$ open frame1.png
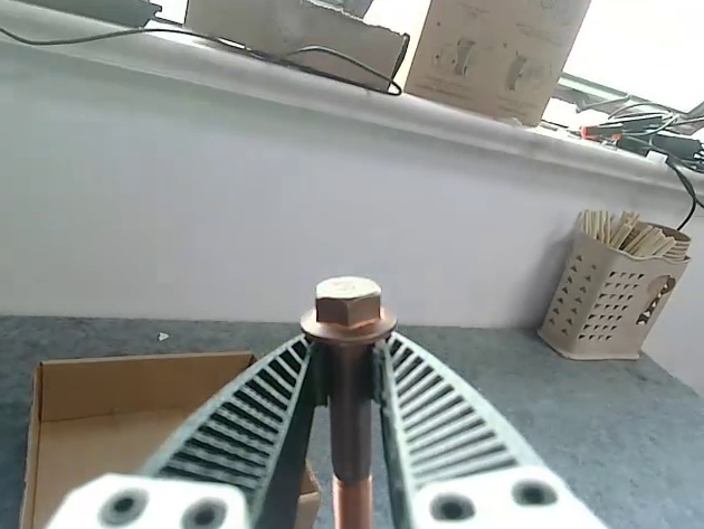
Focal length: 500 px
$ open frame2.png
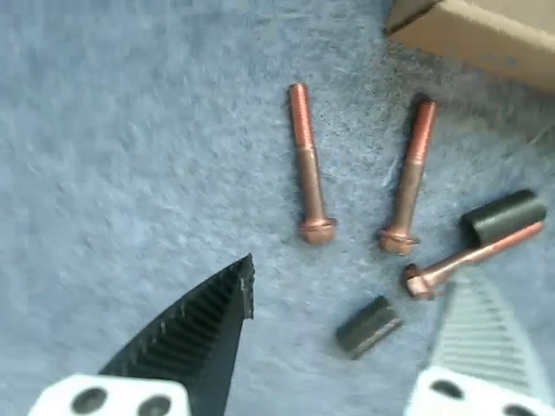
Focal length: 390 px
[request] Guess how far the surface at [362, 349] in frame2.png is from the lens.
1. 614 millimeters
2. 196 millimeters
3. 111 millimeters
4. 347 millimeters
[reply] 2
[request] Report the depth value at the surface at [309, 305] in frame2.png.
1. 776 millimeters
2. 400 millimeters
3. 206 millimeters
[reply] 3
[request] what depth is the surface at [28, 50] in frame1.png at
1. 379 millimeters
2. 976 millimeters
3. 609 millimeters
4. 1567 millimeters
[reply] 1
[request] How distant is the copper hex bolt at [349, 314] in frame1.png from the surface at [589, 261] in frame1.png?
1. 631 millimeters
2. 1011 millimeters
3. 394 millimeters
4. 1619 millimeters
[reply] 1
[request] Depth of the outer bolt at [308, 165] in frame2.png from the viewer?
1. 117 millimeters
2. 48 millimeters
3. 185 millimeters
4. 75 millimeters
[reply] 3
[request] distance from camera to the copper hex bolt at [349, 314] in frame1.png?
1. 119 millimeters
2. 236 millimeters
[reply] 1
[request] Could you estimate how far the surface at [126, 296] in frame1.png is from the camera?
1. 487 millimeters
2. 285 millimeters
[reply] 1
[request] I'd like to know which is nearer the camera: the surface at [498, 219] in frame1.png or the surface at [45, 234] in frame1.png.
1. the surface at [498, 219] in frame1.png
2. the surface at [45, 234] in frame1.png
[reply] 2
